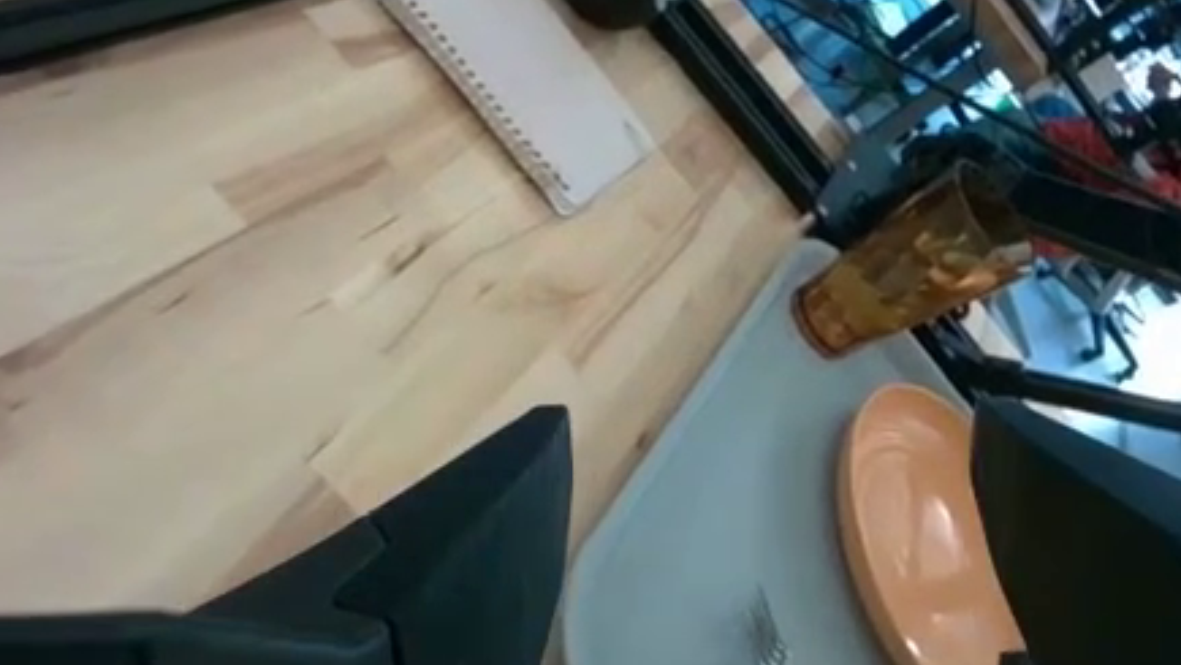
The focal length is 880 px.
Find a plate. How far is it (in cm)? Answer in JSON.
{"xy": [908, 500], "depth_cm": 64.4}
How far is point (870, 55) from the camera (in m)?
3.153
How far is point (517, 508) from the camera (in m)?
0.082
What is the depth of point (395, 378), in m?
0.402
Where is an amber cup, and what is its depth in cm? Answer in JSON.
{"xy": [943, 251], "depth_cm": 59.4}
